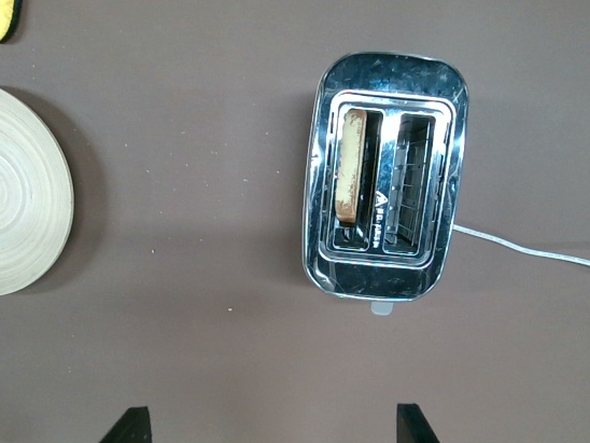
The straight-line distance between the gripper tips and the toaster is 0.30m.
The straight-line distance between the gripper tips and the bread is 0.31m.
